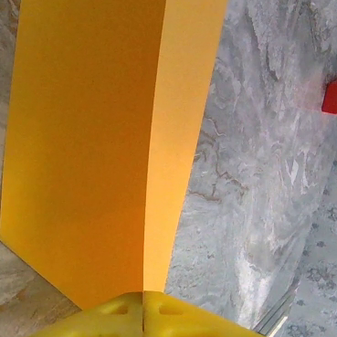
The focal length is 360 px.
how much do we shift the wrist sideways to center the fingers on the sheet at pixel x=104, y=122
-> Left: 0.8 cm
So how far away from us is the sheet at pixel x=104, y=122 in this picture?
(A) 4.6 cm (B) 7.9 cm
-> (B)
